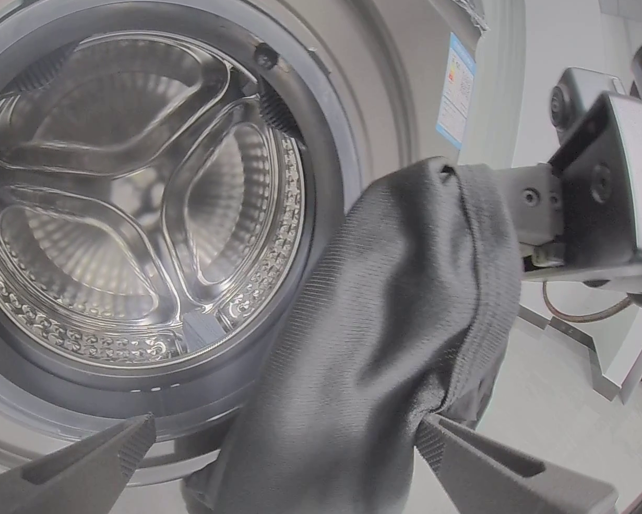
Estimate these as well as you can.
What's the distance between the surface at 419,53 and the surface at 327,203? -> About 16.1 cm.
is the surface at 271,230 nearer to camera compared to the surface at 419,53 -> Nope.
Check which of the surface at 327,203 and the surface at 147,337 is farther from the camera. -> The surface at 147,337.
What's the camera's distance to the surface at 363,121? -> About 20.8 cm.
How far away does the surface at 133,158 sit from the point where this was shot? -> About 32.7 cm.
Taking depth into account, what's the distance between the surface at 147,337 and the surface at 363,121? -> About 46.9 cm.
